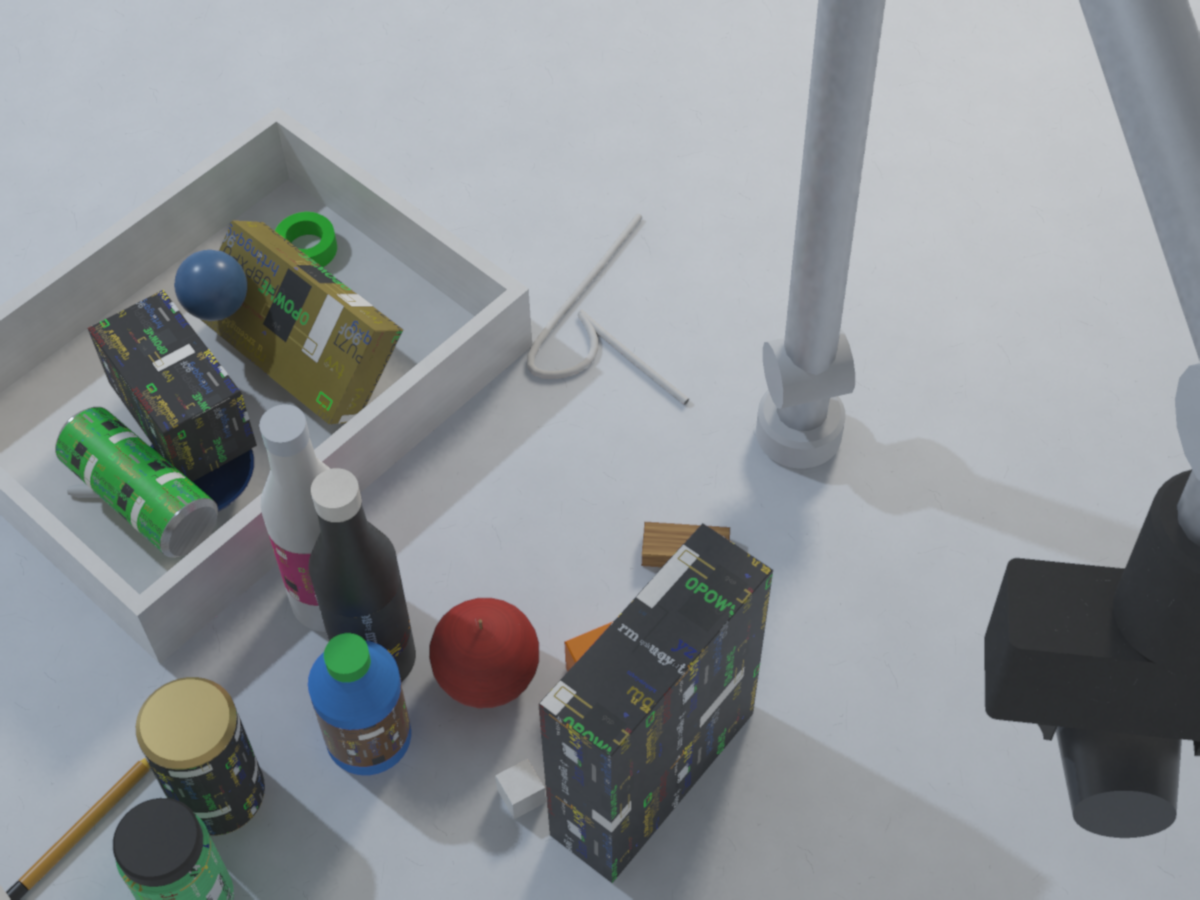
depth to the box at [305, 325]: 1.42 metres
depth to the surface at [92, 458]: 1.34 metres
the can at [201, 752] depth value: 1.16 metres
